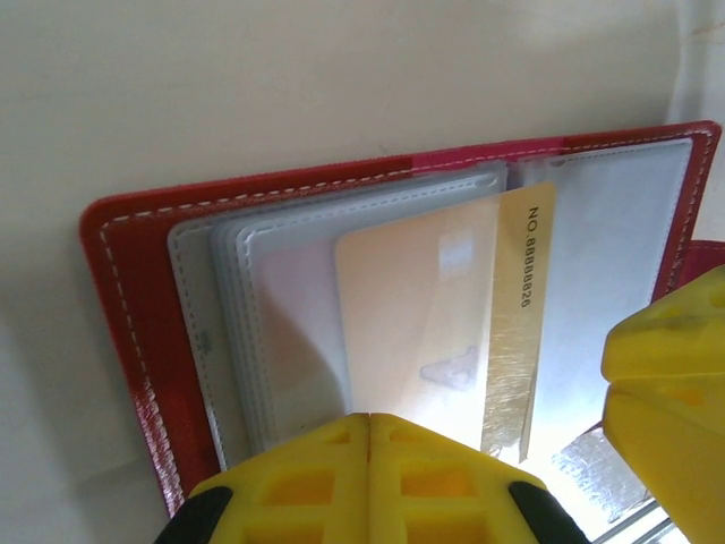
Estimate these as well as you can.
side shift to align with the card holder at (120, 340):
0.042 metres to the left
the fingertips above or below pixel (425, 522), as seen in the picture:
above
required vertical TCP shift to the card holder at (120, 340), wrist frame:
0.030 metres up
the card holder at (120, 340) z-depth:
0.074 metres
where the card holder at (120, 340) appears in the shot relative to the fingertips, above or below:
above
